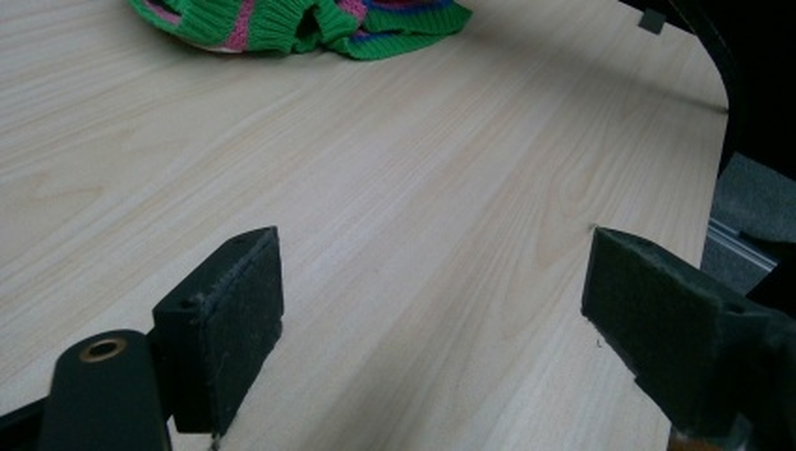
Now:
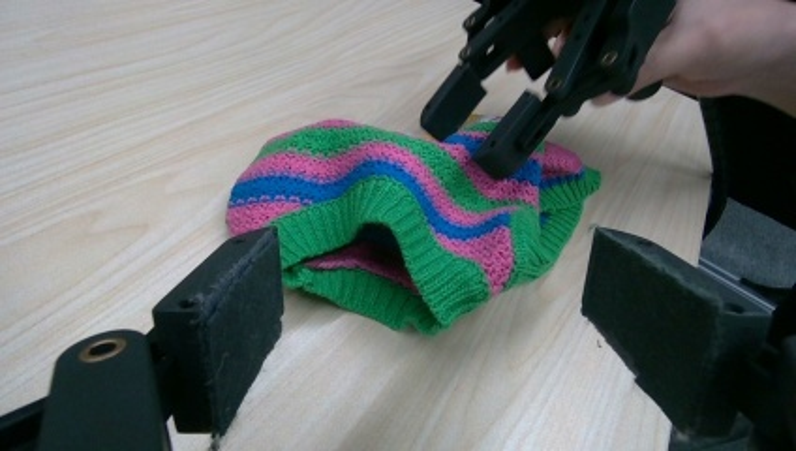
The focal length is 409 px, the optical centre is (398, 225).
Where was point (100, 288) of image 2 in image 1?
[48, 259]
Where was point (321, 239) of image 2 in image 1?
moved
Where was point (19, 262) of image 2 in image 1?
out of view
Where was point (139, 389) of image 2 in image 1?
on the gripper
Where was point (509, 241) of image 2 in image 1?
moved
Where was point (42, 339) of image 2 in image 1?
out of view
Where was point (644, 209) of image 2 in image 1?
[653, 161]
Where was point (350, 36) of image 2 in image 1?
out of view
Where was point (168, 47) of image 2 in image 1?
out of view
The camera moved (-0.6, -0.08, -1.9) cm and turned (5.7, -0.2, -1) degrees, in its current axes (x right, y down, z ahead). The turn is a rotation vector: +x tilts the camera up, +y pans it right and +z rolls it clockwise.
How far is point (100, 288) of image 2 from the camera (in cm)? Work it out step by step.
In image 1: (48, 259)
Lens distortion: small
Corrected for the turn = (48, 259) rotated by (-5.7, 0.2, 1) degrees = (45, 294)
Shift in x = 45 - 100 = -55 px
Pixels from centre = 45 - 398 = -353 px
Depth = (focal length × move right - pixels from centre × move ahead) / shift = (409 × (-0.6) - (-353) × (-1.9)) / (-55) = (-245.4 - 670.7) / (-55) = -916.1 / (-55) = 16.7 cm
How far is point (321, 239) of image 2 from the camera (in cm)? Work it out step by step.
In image 1: it moved, so can't triangulate
Estimated depth ≈ 17.3 cm
